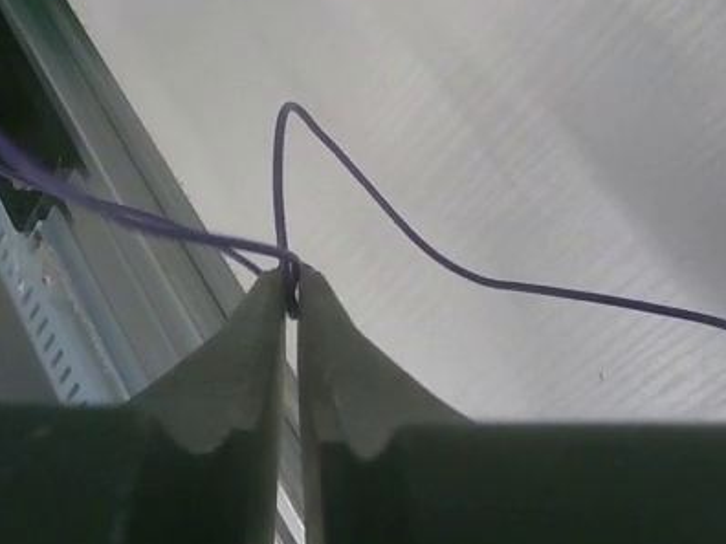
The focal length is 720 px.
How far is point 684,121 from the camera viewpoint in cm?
19.4

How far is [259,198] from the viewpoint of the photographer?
288mm

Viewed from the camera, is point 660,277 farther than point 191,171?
No

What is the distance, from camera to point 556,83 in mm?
212

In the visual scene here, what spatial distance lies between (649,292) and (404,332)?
83mm

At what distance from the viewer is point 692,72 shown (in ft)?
0.63

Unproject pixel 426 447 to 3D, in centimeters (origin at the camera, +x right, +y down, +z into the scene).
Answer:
(0.3, 0.8, 3.4)

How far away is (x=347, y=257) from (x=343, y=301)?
0.056 feet

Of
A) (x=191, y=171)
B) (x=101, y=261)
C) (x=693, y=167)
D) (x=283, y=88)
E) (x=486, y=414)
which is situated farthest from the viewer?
(x=101, y=261)

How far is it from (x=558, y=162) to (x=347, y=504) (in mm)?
185

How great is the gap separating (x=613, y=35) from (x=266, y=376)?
0.16 metres

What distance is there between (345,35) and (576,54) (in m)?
0.08

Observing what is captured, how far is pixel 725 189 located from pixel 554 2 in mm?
70

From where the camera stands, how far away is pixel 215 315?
313 mm

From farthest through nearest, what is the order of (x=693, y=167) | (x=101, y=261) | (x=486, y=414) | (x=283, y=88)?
(x=101, y=261) → (x=283, y=88) → (x=486, y=414) → (x=693, y=167)

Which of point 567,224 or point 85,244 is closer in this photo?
point 567,224

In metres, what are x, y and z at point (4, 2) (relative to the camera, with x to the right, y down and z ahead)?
(-0.201, -0.151, 0.372)

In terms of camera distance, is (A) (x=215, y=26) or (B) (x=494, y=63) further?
(A) (x=215, y=26)

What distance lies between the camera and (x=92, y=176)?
0.35 metres

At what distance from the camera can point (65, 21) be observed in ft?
1.16

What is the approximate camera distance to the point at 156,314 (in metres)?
0.34

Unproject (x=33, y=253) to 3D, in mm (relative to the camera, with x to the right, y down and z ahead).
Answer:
(-188, -10, 393)

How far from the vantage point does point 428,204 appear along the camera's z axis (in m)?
0.24
